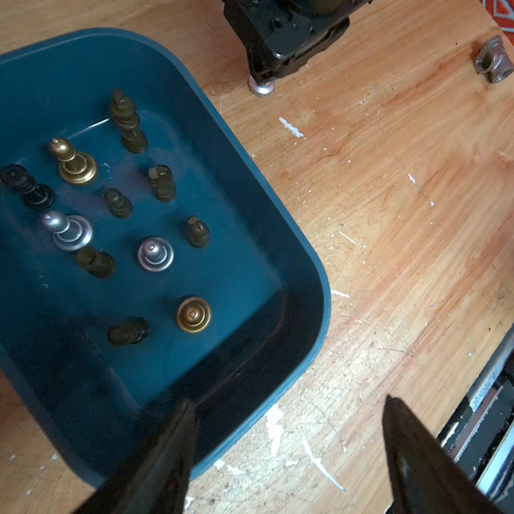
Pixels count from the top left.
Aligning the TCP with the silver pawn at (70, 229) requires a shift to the left.
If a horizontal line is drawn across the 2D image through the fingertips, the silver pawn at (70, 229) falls above it.
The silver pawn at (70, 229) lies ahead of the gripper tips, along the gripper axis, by 0.12 meters.
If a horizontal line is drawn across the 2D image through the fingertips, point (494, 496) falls below it.
